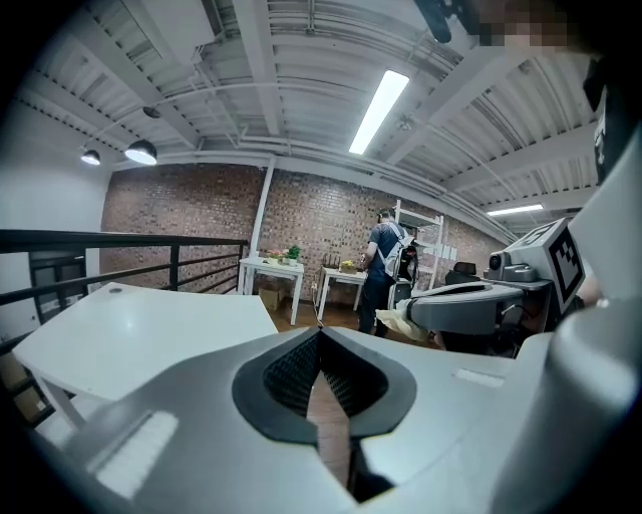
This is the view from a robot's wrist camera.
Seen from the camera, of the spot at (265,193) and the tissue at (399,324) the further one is the spot at (265,193).
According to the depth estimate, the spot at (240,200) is 2.50 m from the camera.
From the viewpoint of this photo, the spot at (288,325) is 1.89 m away.
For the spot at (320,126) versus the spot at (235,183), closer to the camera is the spot at (320,126).
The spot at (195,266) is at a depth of 2.46 m.
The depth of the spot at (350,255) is 2.78 m.
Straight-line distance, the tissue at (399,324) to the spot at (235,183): 3.22 m.
